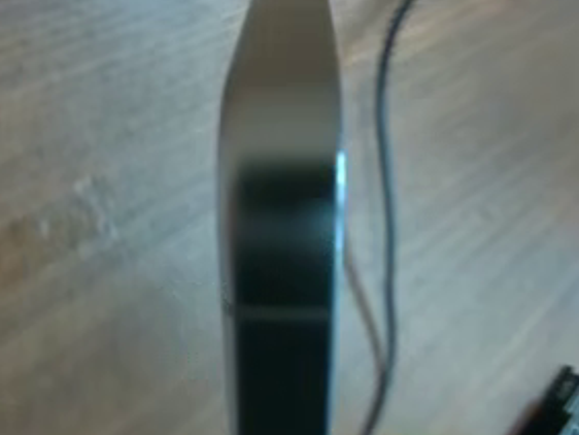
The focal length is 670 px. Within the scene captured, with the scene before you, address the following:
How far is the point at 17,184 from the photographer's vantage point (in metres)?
0.150

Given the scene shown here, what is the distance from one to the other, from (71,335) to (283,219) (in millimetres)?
136

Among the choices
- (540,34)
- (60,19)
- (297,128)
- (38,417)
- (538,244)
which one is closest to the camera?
(297,128)

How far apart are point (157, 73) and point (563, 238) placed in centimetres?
35.8

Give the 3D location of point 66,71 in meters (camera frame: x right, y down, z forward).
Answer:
(-0.050, -0.033, 0.152)

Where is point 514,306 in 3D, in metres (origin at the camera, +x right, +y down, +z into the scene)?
(0.140, 0.055, 0.415)

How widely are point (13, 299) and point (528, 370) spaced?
0.406 meters

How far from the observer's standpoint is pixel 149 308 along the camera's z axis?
0.189 metres

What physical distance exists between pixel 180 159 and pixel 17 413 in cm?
7.7

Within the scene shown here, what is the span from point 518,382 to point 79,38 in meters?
0.409

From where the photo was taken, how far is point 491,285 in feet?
1.233

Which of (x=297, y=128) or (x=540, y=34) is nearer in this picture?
(x=297, y=128)

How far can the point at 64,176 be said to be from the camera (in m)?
0.158

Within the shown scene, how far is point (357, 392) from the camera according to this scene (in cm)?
29.4

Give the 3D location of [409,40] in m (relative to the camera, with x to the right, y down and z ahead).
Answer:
(0.044, -0.066, 0.251)

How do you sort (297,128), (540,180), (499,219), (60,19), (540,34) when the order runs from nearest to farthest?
(297,128) < (60,19) < (540,34) < (499,219) < (540,180)

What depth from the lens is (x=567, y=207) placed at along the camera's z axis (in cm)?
43.5

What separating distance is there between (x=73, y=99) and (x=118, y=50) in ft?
0.054

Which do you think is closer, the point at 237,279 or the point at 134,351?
the point at 237,279

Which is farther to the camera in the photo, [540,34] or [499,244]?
[499,244]

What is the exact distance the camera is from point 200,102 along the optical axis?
183 mm

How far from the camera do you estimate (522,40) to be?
0.320m

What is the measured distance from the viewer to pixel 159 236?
185mm
